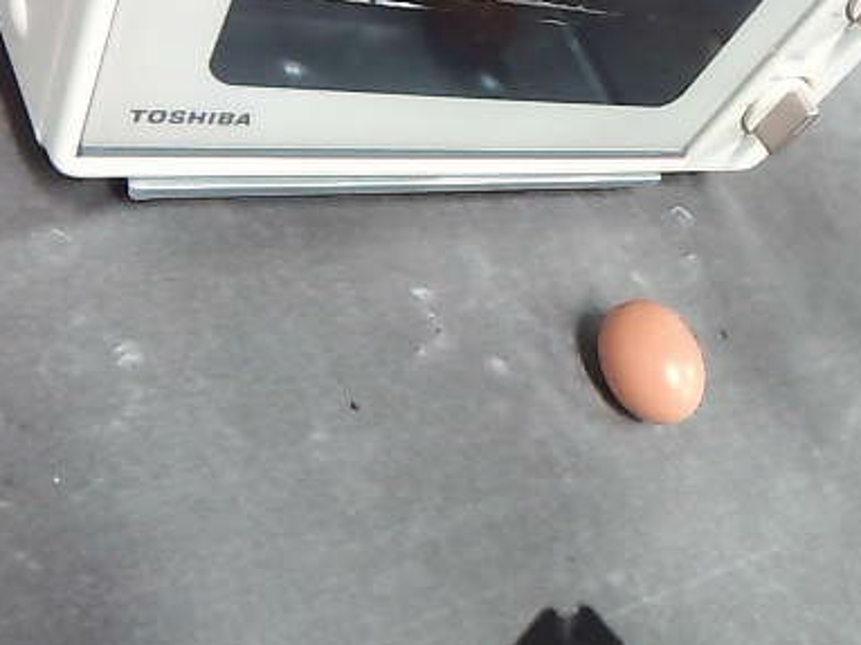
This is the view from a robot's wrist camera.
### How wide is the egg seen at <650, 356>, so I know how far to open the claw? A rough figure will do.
~5 centimeters

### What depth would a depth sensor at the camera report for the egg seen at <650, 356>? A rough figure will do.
~45 centimeters

